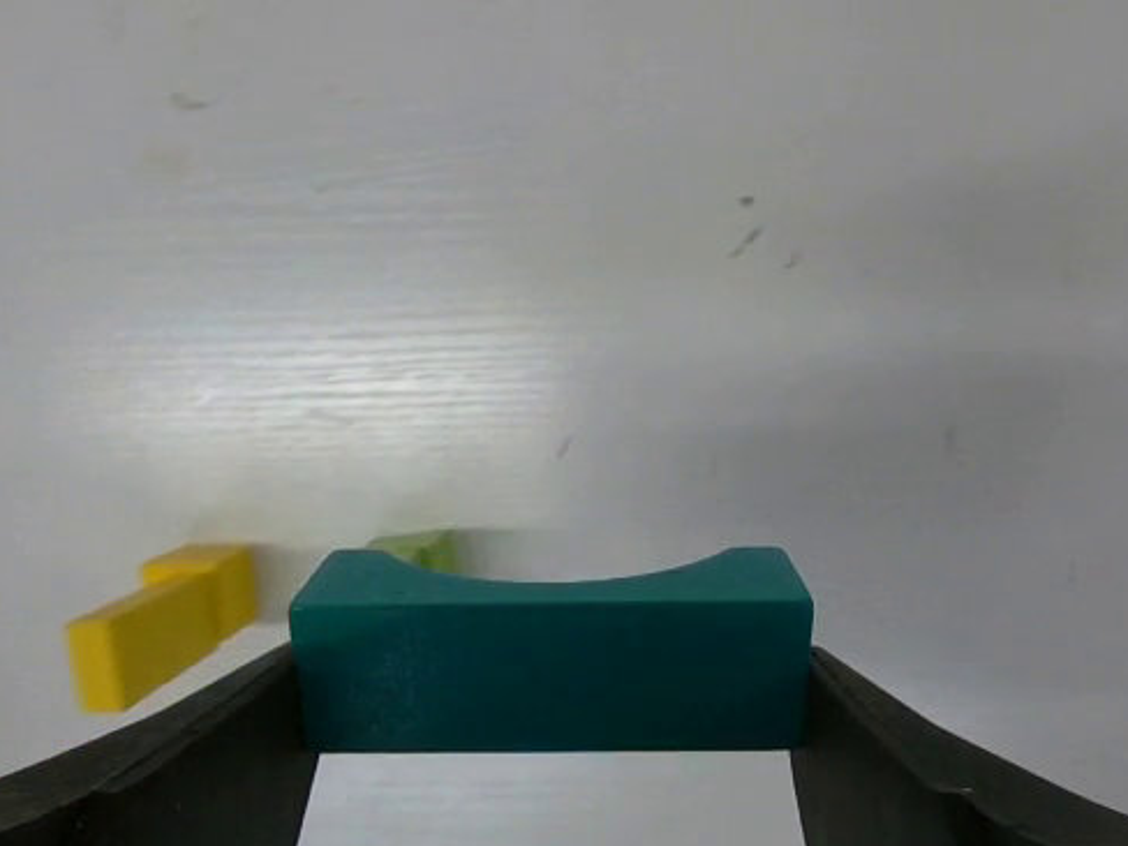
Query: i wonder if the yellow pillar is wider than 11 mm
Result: Yep.
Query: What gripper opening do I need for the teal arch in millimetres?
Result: 25
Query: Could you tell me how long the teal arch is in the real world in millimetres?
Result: 75
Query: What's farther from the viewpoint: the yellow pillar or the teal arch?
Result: yellow pillar
